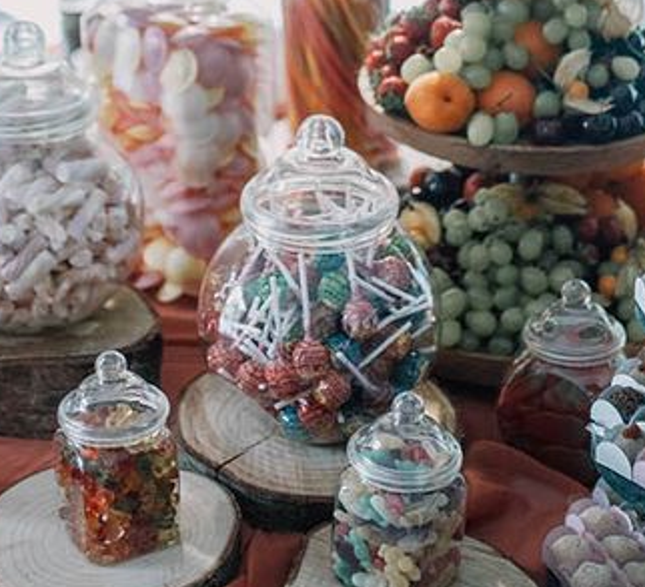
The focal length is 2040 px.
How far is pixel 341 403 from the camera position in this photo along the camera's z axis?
71.6 inches

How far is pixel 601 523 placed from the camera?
5.63 ft

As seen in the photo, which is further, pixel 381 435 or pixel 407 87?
pixel 407 87

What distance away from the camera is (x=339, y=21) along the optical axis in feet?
7.94

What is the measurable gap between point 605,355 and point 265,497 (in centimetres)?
35

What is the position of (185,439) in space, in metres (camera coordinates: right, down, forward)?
(-0.13, 0.13, 1.88)

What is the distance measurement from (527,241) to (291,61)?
539mm

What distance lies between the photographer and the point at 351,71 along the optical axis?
243 centimetres

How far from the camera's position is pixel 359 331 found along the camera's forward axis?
181 cm

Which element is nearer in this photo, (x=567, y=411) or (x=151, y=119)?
(x=567, y=411)

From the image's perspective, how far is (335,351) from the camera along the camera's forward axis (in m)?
1.82

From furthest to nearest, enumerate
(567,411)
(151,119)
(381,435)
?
(151,119), (567,411), (381,435)

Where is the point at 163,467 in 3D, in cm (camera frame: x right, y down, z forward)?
(-13, 14, 168)

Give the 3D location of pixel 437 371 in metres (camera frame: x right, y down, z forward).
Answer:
(0.12, 0.08, 2.07)

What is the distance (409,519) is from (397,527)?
0.04 feet

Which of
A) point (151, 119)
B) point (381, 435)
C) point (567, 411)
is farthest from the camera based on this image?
point (151, 119)

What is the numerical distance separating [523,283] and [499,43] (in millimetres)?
242

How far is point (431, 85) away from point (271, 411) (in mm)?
368

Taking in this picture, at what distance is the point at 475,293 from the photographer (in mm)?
2054

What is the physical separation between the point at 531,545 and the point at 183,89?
698 millimetres

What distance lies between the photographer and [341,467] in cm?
182

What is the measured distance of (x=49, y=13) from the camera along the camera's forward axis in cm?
449
